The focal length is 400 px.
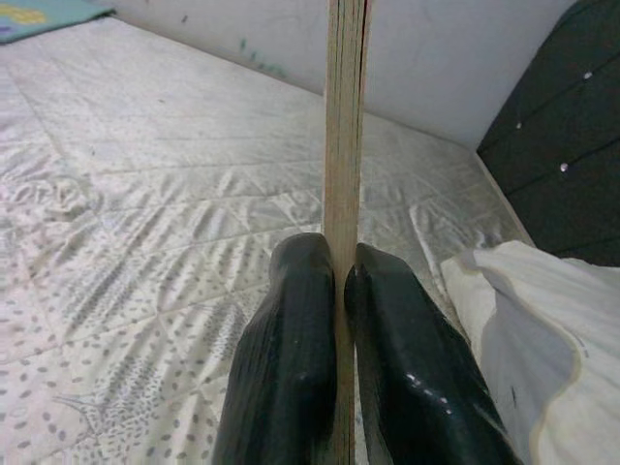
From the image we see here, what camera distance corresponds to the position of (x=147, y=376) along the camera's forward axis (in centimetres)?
39.8

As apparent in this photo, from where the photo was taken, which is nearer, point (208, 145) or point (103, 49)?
point (208, 145)

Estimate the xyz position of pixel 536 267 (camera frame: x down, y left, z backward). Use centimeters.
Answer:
(5.2, -33.1, -58.2)

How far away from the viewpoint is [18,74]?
754 millimetres

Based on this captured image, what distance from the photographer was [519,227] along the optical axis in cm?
97.1

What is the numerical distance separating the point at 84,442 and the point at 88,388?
0.049m

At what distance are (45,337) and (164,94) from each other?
2.143ft

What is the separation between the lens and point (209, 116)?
2.889 ft

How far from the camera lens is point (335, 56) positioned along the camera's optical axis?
0.299 feet

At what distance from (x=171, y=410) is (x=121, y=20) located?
3.943 feet

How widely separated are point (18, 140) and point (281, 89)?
72.6cm

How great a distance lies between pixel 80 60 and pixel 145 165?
0.424 meters

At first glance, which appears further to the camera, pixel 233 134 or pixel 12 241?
pixel 233 134

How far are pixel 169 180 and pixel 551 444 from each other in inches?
24.41

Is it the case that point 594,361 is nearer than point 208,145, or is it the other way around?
point 594,361

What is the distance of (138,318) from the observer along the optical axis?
17.45 inches

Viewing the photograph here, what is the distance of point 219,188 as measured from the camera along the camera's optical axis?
685 mm

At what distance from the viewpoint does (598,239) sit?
771 mm

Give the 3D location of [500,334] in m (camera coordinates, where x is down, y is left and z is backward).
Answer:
(0.134, -0.245, -0.513)

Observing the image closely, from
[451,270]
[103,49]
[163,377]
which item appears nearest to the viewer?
[163,377]

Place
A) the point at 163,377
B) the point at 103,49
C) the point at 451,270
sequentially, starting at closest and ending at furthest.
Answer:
the point at 163,377 < the point at 451,270 < the point at 103,49

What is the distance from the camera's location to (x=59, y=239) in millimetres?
490

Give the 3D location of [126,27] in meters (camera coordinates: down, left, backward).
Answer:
(-0.594, 0.541, -1.135)
